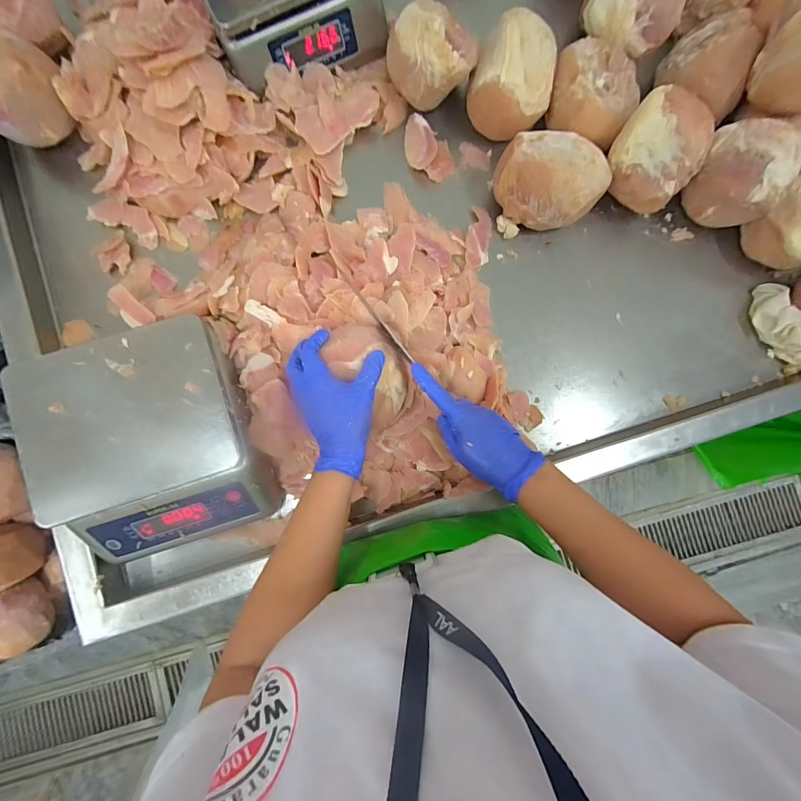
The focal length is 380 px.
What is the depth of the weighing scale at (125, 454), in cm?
44.8
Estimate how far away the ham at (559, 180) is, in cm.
53.8
